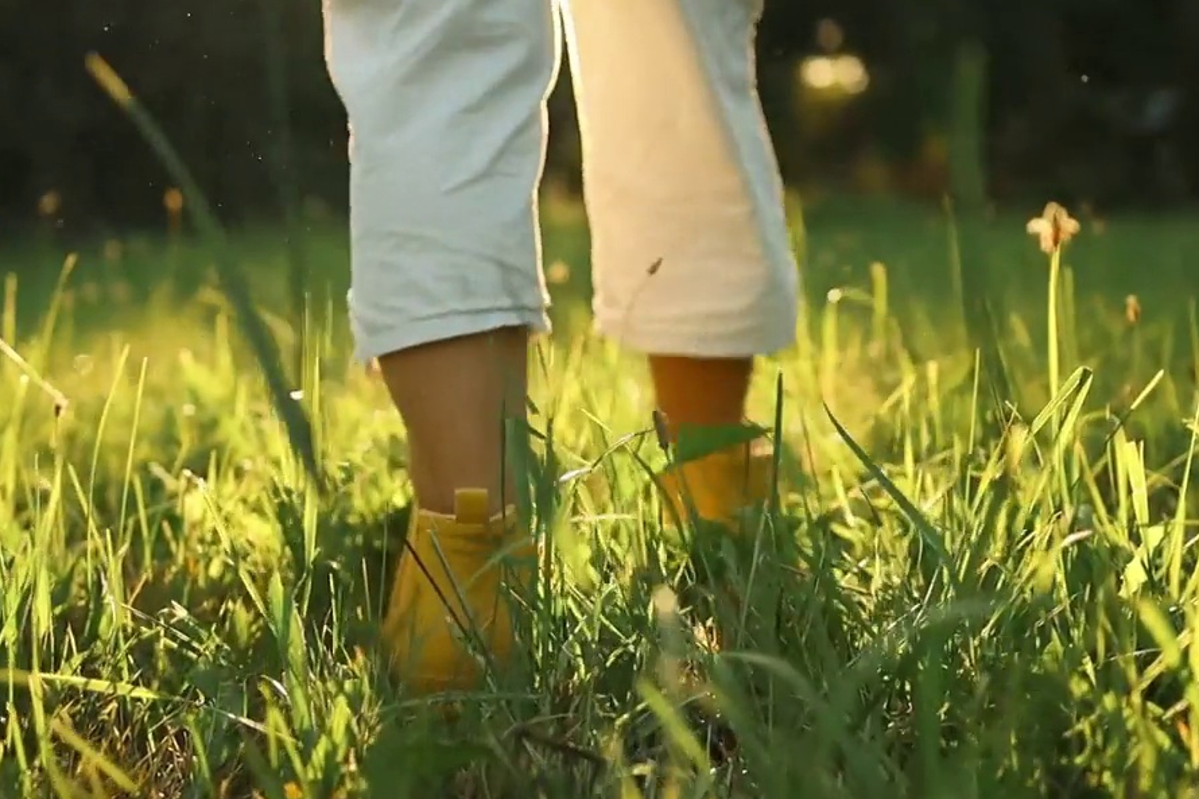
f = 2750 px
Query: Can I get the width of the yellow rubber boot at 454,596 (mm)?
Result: Something like 94 mm.
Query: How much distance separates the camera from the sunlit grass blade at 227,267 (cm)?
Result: Approximately 169.4 cm.
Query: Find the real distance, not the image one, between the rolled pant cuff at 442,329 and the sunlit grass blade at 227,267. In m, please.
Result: 0.479 m or so.
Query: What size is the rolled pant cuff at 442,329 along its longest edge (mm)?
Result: 153 mm, roughly.
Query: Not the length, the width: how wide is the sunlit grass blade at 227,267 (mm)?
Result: The sunlit grass blade at 227,267: about 9 mm.
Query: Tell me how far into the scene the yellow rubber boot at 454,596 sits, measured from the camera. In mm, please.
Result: It's about 2141 mm away.
